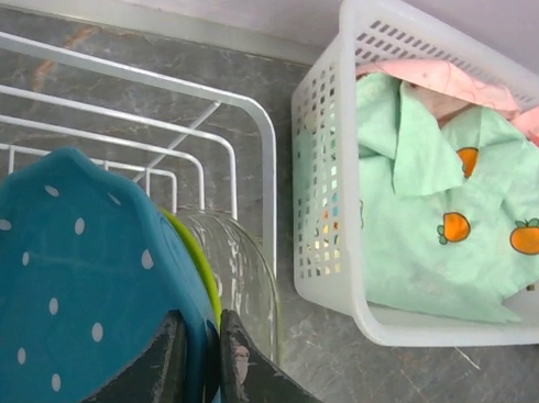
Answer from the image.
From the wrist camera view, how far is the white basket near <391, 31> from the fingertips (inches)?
13.5 in.
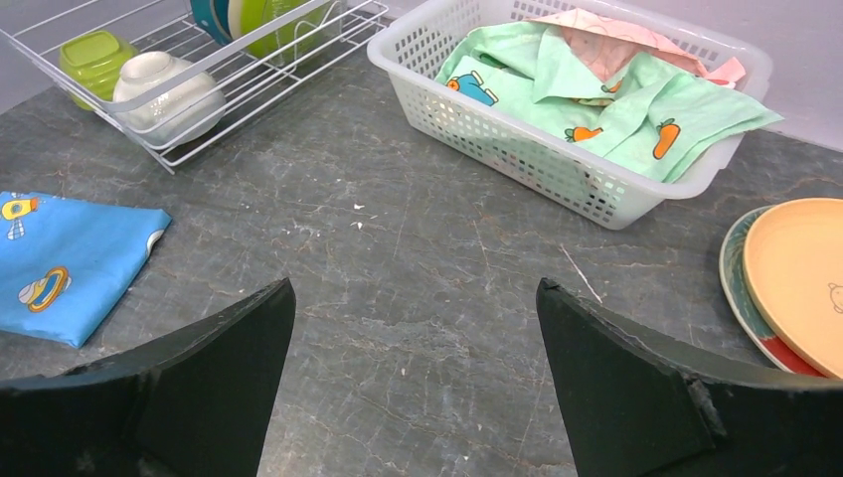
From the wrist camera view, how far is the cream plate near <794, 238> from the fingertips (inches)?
16.9 in.
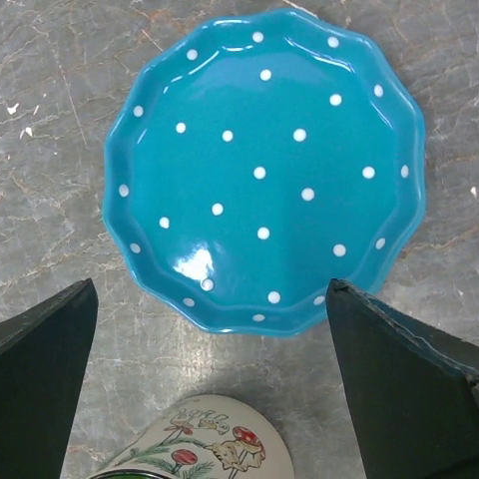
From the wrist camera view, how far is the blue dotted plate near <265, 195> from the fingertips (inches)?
5.2 in.
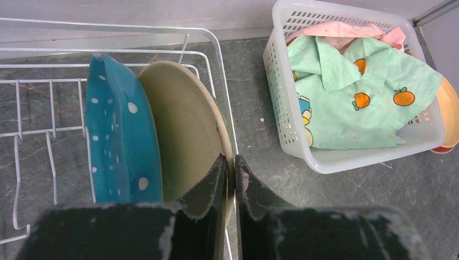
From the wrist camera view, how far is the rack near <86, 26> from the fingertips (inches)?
7.6 in.
